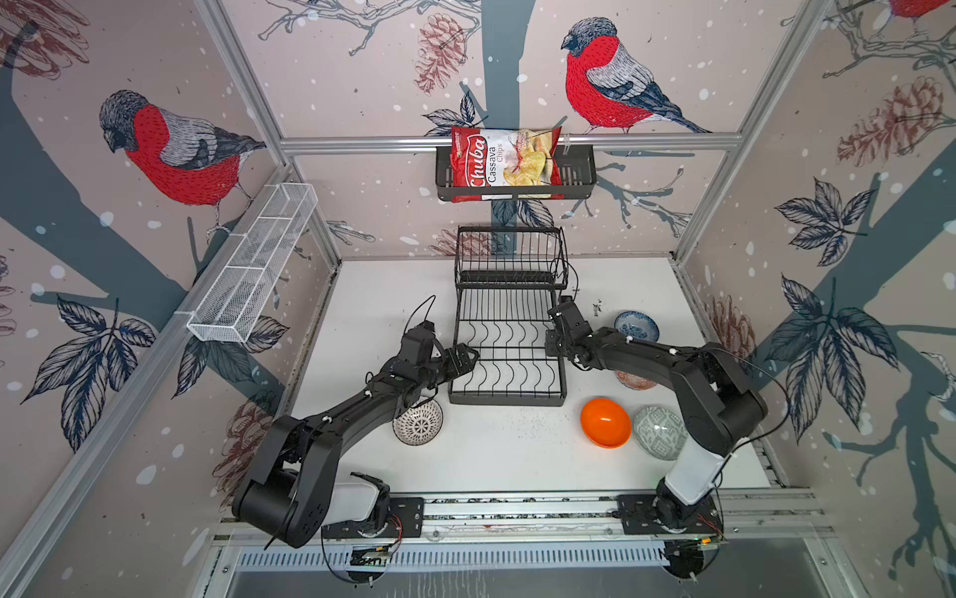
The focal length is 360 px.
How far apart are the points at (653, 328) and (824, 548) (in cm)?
53.3
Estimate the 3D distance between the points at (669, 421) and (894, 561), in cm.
38.6
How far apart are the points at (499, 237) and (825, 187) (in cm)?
81.5
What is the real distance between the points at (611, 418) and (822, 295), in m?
0.500
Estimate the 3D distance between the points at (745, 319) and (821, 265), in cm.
26.6
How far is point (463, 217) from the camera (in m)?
1.182
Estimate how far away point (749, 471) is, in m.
0.807
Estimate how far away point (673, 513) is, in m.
0.649
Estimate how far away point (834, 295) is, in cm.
71.0
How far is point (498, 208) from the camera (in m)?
1.163
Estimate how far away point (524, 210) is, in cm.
117.0
